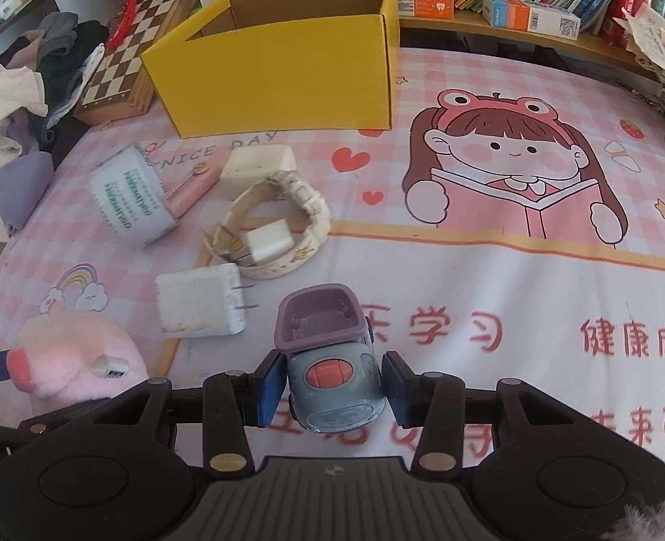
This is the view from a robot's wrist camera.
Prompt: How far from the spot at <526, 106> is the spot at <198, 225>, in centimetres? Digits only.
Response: 36.6

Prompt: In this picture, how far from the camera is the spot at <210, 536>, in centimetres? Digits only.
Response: 3.7

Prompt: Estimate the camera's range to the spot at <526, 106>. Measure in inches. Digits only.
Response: 12.8

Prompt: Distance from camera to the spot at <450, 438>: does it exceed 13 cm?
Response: nope

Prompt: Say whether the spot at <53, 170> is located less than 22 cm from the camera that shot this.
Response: nope

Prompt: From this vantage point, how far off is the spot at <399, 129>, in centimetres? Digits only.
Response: 31.9

